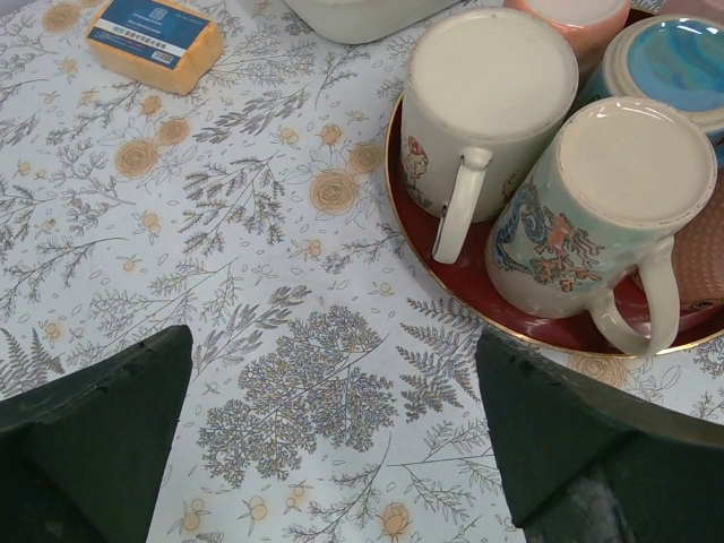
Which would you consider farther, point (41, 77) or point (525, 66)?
point (41, 77)

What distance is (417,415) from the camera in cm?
34.2

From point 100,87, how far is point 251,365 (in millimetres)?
312

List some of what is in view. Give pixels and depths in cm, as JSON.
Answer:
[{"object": "decorated teal mug", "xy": [613, 192], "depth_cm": 23.6}, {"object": "cream mug", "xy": [489, 91], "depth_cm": 29.2}]

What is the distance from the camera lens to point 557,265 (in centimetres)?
28.2

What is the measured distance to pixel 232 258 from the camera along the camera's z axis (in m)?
0.387

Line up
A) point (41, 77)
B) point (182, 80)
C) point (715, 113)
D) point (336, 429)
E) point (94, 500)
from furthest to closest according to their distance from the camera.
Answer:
1. point (41, 77)
2. point (182, 80)
3. point (336, 429)
4. point (715, 113)
5. point (94, 500)

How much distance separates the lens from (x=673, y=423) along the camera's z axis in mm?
78

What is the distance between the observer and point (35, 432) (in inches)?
2.77

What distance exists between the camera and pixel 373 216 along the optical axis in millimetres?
393

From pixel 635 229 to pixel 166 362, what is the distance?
211mm

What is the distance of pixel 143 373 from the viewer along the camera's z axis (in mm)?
109

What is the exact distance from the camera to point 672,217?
230 mm

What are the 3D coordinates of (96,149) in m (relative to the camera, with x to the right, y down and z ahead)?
(-0.241, -0.110, 0.428)

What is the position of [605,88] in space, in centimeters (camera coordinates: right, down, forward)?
(14.2, -10.7, 29.1)

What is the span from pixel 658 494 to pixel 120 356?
106mm

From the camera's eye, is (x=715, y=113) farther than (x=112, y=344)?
No

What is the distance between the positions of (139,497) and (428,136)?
254 millimetres
